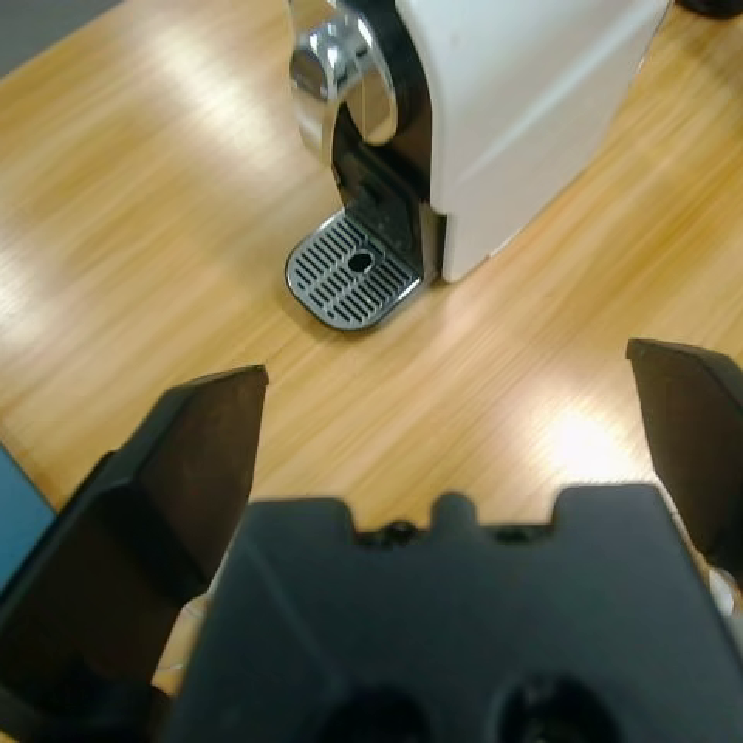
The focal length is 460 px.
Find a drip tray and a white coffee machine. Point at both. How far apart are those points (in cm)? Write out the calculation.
Drip tray: pixel (345, 277), depth ~ 33.4 cm
White coffee machine: pixel (452, 115), depth ~ 19.5 cm
Difference across the image ~ 8.0 cm
Depth difference = 33.4 - 19.5 = 13.9 cm
Straight-line distance = sqrt(difference across the image**2 + depth difference**2) = sqrt(8.0**2 + 13.9**2) = 16.0 cm
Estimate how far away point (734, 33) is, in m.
0.448
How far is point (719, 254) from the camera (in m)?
0.387
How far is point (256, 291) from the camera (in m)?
0.354
